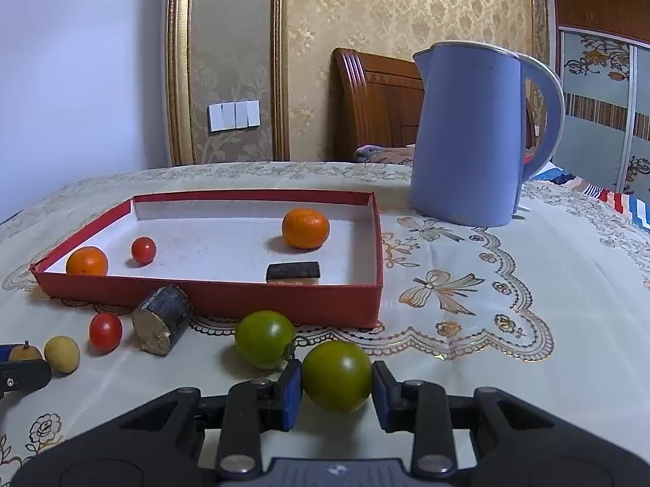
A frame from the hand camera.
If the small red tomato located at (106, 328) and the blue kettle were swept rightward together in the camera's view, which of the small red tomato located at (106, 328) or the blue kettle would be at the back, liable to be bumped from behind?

the small red tomato

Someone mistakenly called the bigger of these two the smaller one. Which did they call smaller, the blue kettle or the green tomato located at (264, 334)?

the blue kettle

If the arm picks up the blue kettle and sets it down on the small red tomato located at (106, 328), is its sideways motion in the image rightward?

no

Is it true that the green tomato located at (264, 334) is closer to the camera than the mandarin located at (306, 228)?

yes

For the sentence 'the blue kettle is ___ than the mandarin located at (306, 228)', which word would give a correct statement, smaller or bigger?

bigger

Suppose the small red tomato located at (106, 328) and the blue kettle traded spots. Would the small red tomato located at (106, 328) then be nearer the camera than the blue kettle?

no

